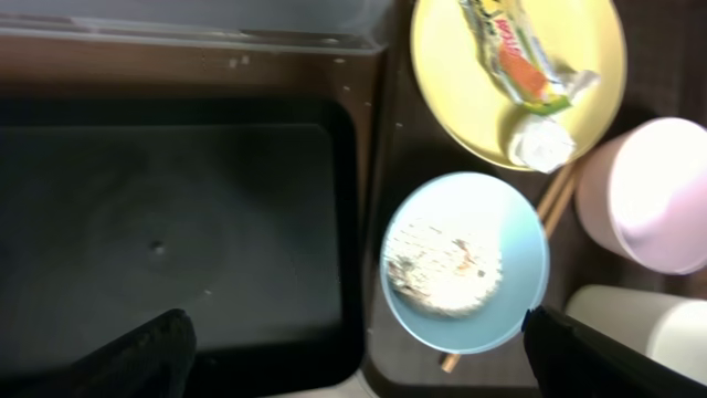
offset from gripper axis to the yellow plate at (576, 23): Right by 0.19 meters, up by 0.07 meters.
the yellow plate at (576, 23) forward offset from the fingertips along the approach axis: 0.26 meters.
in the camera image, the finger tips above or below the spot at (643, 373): Above.
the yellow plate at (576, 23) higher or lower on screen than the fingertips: Higher.
